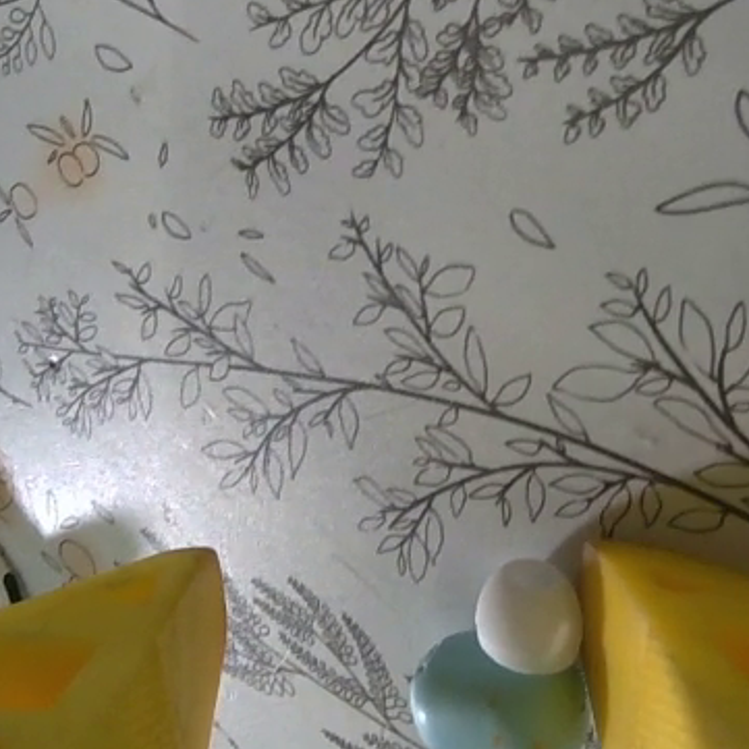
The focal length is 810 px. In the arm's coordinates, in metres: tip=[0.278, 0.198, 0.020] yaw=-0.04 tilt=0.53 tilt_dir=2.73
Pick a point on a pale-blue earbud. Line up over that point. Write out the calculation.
Pale-blue earbud: pixel (509, 683)
Going straight down, the gripper lands at: (440, 538)
Error right in the picture ≈ 0.012 m
Error up in the picture ≈ -0.012 m
Picture right, in the arm's axes = (cos(yaw), sin(yaw)) = (cos(-0.04), sin(-0.04)) = (0.999, -0.040)
Picture up, in the arm's axes = (-sin(yaw), cos(yaw)) = (0.040, 0.999)
Move = error right × picture right + error up × picture up = 0.012 × (0.999, -0.040) + (-0.012) × (0.040, 0.999) = (0.012, -0.012) m
Target = tip + move = (0.278, 0.198) + (0.012, -0.012) = (0.290, 0.186) m
Distance to move = √(0.012² + (-0.012)²) = 0.017 m
Already lined up (within 0.02 m)? 0.017 < 0.02, so yes
